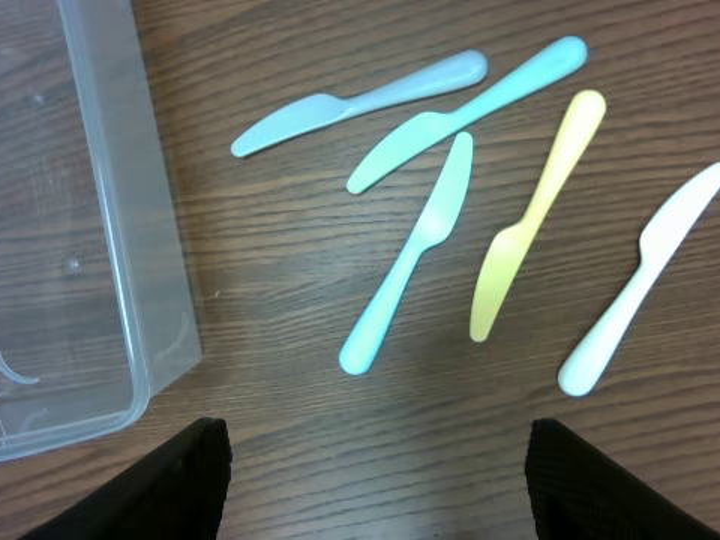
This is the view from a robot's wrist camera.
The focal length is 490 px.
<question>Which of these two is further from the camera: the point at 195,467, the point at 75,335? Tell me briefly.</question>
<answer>The point at 75,335, I'd say.</answer>
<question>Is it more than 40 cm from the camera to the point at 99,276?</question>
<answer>Nope</answer>
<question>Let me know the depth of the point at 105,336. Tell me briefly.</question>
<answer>Somewhere near 34.4 cm.</answer>
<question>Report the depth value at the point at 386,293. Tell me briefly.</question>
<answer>The point at 386,293 sits about 31.9 cm away.</answer>
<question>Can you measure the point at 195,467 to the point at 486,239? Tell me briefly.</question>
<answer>About 26.5 cm apart.</answer>
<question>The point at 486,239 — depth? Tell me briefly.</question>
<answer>Roughly 31.6 cm.</answer>
